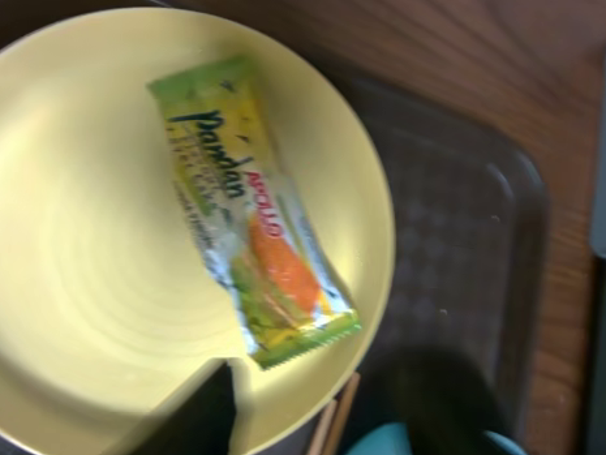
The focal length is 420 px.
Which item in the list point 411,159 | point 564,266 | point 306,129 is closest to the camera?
point 306,129

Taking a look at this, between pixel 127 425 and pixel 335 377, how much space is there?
0.089m

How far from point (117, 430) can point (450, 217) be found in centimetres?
19.5

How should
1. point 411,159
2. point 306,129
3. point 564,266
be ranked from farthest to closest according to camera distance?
point 564,266, point 411,159, point 306,129

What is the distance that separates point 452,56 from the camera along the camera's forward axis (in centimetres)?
24.9

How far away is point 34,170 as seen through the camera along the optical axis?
16.6cm

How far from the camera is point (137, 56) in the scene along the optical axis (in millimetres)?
175

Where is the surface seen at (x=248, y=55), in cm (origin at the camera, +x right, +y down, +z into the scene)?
(-2.4, -7.6, 18.7)

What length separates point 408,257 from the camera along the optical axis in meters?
0.231

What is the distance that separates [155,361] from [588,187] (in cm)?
29.7

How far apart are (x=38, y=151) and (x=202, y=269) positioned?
7.9cm

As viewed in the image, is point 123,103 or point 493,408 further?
point 493,408

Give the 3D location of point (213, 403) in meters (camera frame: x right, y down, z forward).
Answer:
(-0.016, 0.032, 0.077)

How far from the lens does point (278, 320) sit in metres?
0.180

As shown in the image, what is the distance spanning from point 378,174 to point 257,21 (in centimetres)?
9.5

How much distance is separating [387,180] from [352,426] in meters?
0.129

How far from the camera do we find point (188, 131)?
0.179m

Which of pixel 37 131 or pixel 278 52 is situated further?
pixel 278 52

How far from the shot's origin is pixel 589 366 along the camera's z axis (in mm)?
279

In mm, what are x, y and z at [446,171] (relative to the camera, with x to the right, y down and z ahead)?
(83, -32, 242)

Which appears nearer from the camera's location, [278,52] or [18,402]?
[18,402]

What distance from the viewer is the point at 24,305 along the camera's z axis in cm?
16.5

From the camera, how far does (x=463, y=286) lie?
0.243 meters
